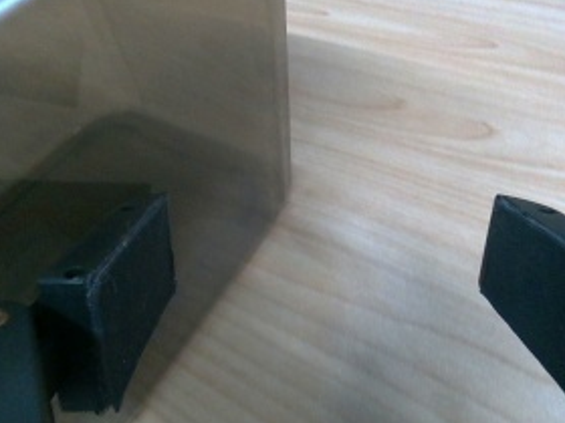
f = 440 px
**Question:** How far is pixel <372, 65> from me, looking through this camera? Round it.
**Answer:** Pixel <372, 65> sits about 23 cm away.

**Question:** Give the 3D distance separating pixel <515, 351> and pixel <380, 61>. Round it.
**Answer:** approx 16 cm

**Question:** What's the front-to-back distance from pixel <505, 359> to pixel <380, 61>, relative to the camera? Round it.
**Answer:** Depth difference is 10 cm.

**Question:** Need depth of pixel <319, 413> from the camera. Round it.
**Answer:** It's about 13 cm away.

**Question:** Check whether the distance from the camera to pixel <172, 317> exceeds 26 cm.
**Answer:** no

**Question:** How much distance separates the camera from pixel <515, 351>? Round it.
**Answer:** I'd say 13 cm.

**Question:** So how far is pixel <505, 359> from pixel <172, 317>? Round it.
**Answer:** Best guess: 11 cm.

